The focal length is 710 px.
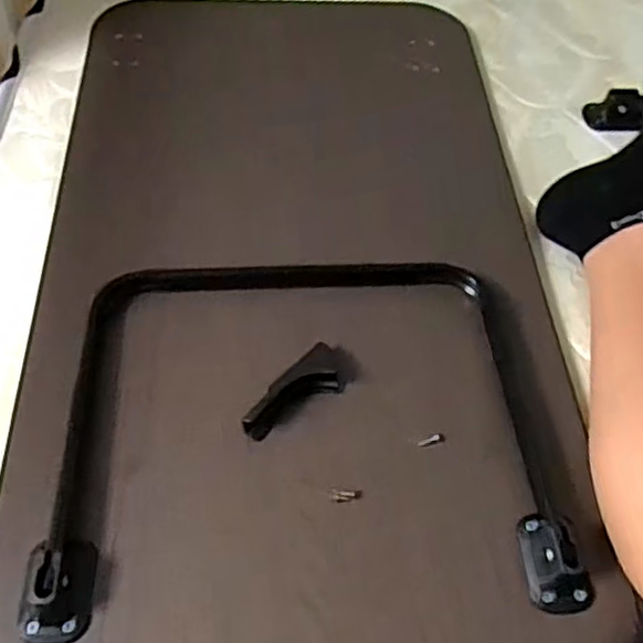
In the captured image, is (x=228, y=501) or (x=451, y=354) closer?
(x=228, y=501)

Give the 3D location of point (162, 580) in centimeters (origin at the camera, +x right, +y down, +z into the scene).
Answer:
(-9.4, 15.4, 41.8)

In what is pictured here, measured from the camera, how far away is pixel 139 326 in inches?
19.88

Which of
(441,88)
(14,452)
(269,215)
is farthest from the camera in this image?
(441,88)

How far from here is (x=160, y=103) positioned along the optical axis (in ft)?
2.274

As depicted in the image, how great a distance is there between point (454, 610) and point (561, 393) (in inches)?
6.97

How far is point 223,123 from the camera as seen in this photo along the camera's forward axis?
2.246ft

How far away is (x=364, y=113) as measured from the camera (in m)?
0.693

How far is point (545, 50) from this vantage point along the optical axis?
2.485ft

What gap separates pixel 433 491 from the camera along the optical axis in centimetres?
46.4

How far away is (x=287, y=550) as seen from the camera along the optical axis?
43.5 centimetres

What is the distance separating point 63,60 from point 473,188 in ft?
1.408

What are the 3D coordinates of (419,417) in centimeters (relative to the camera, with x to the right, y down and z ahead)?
(6.8, 6.6, 49.0)

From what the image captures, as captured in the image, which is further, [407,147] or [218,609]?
[407,147]

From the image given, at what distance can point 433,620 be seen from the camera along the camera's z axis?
422 millimetres

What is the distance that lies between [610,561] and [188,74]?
0.585 metres

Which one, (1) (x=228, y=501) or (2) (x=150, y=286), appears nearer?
(1) (x=228, y=501)

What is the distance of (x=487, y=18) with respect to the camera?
78.2 centimetres

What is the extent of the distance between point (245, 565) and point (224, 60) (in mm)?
528

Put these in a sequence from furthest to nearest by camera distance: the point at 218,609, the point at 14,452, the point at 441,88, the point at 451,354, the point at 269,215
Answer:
the point at 441,88 > the point at 269,215 > the point at 451,354 > the point at 14,452 > the point at 218,609

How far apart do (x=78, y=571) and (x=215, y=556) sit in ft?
0.264

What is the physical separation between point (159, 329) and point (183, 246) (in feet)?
0.335

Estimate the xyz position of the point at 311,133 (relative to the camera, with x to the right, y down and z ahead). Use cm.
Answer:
(-1.0, -18.1, 67.8)
